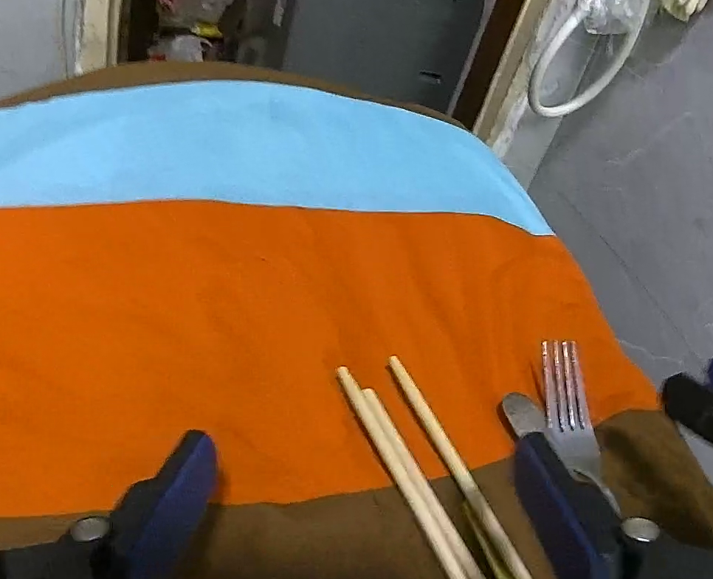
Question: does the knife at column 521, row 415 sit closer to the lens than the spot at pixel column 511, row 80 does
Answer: Yep.

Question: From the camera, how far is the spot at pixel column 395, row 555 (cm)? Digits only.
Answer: 12

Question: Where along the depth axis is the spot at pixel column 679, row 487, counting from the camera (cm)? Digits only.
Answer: 17

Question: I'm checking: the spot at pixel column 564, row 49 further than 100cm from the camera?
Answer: Nope.

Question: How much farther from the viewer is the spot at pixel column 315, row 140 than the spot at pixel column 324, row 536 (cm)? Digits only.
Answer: 17

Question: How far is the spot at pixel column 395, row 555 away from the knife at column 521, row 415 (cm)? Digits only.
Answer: 8

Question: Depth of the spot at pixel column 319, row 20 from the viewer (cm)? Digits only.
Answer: 89

